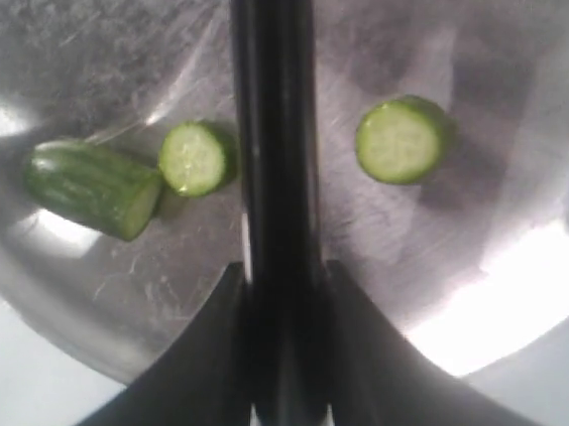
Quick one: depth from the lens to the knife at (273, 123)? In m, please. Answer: 0.097 m from the camera.
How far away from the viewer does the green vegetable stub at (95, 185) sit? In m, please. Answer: Approximately 0.153 m.
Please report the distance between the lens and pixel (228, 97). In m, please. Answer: I'd estimate 0.155 m.
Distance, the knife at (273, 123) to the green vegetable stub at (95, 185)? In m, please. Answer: It's about 0.080 m.
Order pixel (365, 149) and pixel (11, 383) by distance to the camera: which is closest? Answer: pixel (365, 149)
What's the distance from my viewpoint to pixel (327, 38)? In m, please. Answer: It's roughly 0.148 m from the lens.
